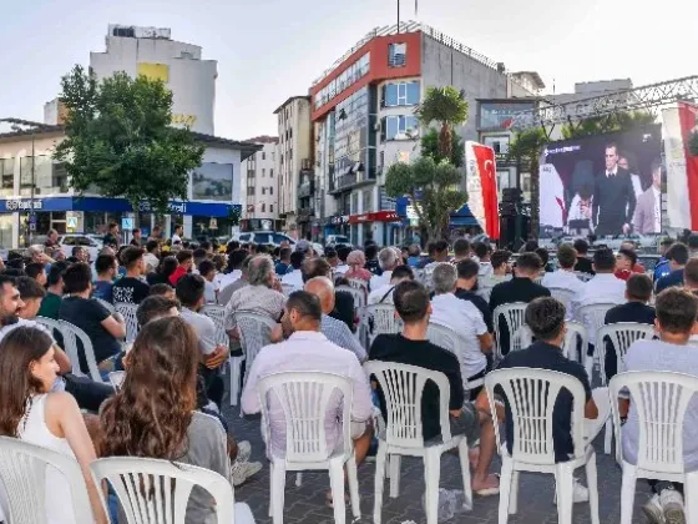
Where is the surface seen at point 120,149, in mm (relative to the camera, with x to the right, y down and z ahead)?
(-9707, -4788, 34210)

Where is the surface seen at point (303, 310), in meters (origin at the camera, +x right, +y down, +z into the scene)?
(-0.28, 0.30, 5.01)

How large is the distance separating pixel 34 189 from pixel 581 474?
4121cm

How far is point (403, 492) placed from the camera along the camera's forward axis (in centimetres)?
583

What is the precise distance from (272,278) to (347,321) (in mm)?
871

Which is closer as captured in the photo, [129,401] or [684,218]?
[129,401]

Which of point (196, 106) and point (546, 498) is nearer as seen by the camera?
point (546, 498)

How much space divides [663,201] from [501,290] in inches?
1152

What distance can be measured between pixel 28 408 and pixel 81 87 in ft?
108

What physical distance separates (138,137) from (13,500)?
1283 inches

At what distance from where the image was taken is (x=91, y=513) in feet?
10.2

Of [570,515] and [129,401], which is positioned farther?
[570,515]

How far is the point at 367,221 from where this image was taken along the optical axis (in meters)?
61.7

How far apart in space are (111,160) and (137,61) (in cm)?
2710

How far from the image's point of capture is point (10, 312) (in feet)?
18.6

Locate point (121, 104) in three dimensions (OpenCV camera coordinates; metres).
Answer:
(-9.67, -6.70, 34.27)

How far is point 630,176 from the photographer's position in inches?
1088

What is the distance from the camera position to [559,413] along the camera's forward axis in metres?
4.64

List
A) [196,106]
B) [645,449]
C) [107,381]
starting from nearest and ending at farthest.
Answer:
[645,449]
[107,381]
[196,106]

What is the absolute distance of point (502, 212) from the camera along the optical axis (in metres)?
34.1

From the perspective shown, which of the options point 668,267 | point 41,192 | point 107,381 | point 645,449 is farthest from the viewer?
point 41,192

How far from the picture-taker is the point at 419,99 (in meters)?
59.1

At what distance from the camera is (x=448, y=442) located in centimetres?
501
